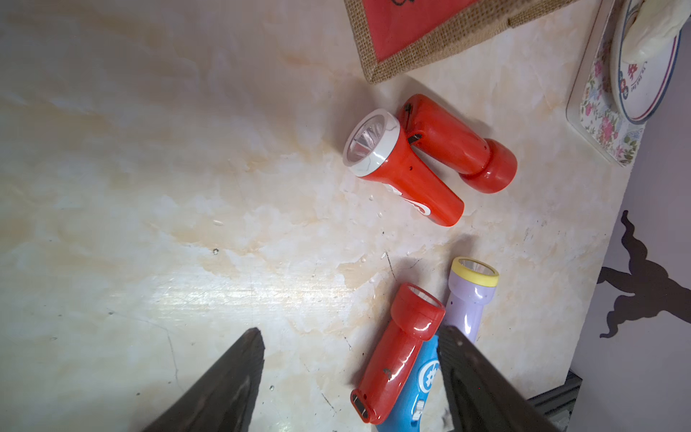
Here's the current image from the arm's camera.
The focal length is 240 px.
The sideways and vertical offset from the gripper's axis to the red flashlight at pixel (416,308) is 6.0 cm to the right and 8.4 cm down.
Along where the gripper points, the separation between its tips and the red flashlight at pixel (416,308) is 9.2 cm.
